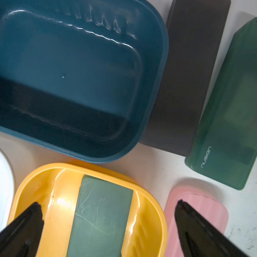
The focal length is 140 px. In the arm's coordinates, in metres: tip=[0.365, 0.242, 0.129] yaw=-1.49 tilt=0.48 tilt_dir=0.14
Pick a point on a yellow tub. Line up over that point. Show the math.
Yellow tub: at (57, 178)
Where the gripper would land: (110, 180)
Error right in the image: about -0.079 m
Error up in the image: about -0.018 m
Image right, in the arm's axes = (cos(yaw), sin(yaw)) = (cos(-1.49), sin(-1.49)) = (0.081, -0.997)
Image up, in the arm's axes = (-sin(yaw), cos(yaw)) = (0.997, 0.081)
Move = error right * image right + error up * image up = -0.079 * (0.081, -0.997) + (-0.018) * (0.997, 0.081) = (-0.024, 0.077) m
Target = tip + move = (0.365, 0.242) + (-0.024, 0.077) = (0.341, 0.319) m
Length of the move = sqrt((-0.024)^2 + 0.077^2) = 0.081 m
Lined up to begin with (within 0.02 m)? 0.081 >= 0.02, so no
